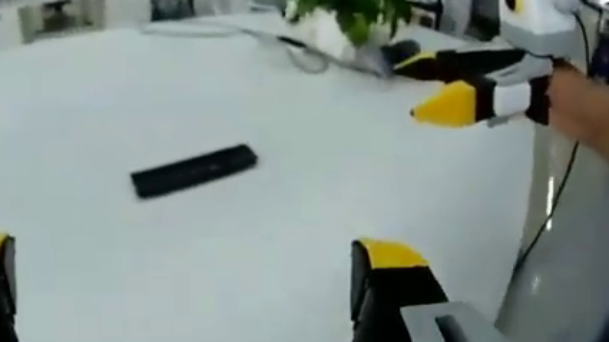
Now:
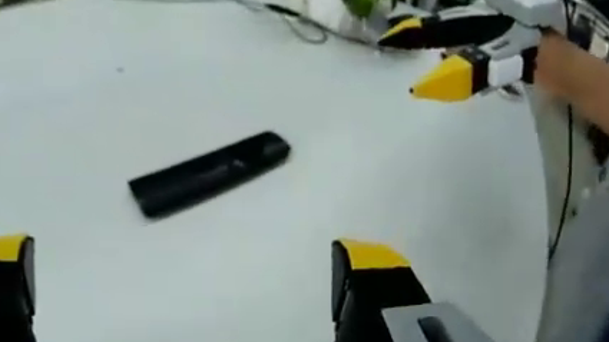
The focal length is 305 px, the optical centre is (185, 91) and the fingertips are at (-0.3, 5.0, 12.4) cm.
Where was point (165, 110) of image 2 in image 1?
[168, 126]
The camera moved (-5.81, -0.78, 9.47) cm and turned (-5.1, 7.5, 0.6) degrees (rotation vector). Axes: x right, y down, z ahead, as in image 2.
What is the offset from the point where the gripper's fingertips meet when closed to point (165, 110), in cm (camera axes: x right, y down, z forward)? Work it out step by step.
In image 1: (168, 126)
Lens distortion: small
Without the rotation = (168, 126) rotated by (5.1, -7.5, -0.6) degrees = (128, 99)
Shift in x = 128 − 165 = -37 px
Pixels from centre = 128 − 185 = -57 px
Depth = (focal length × move right − pixels from centre × move ahead) ÷ shift = (305 × (-5.81) − (-57) × 9.47) ÷ (-37) = (-1772.05 − (-539.79)) ÷ (-37) = -1232.26 ÷ (-37) = 33.3 cm
Right of the camera = (x − centre x) × depth ÷ focal length = (165 − 185) × 33.3 ÷ 305 = -2.2 cm
Down from the camera = (y − centre y) × depth ÷ focal length = (110 − 91) × 33.3 ÷ 305 = 2.1 cm
From the fingertips = (right, down, depth) − fingertips = (-2.2, 2.1, 33.3) − (-0.3, 5.0, 12.4) = (-1.9, -2.9, 20.9) cm
Between the fingers? no
